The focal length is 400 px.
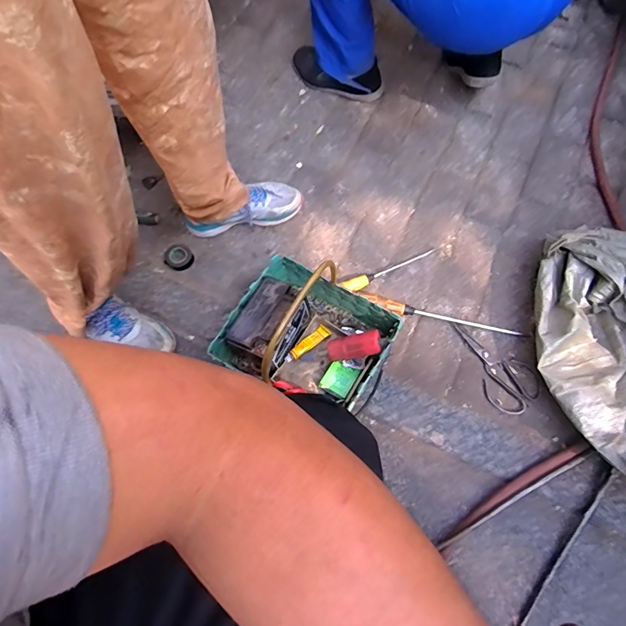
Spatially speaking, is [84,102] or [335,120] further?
[335,120]

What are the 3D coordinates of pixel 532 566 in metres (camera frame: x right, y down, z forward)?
(0.365, 0.421, 0.664)

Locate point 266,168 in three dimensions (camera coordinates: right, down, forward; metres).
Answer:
(-0.116, -0.359, 0.993)

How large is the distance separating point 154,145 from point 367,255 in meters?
0.47

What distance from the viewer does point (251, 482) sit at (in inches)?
6.63

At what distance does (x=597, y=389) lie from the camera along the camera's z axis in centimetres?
69.5

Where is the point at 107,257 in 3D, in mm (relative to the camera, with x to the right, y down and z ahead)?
(-285, -78, 554)

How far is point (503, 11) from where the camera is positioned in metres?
0.69

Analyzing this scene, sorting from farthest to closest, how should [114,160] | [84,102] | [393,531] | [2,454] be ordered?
[114,160] > [84,102] > [393,531] > [2,454]

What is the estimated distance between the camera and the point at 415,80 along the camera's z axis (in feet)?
3.50

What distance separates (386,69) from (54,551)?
1.23 metres

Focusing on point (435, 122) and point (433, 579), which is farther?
point (435, 122)

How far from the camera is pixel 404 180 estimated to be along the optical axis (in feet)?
3.13

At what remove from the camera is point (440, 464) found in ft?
2.39

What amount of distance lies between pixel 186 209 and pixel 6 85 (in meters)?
0.44

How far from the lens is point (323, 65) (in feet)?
3.34

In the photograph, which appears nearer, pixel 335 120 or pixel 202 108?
pixel 202 108

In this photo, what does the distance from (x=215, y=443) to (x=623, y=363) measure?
83.2 cm

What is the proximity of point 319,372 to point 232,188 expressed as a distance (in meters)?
0.41

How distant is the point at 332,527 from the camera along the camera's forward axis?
6.81 inches

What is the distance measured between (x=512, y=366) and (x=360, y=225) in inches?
17.21

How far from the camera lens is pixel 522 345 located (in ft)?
2.63

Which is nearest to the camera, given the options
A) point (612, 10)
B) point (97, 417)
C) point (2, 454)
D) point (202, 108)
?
point (2, 454)
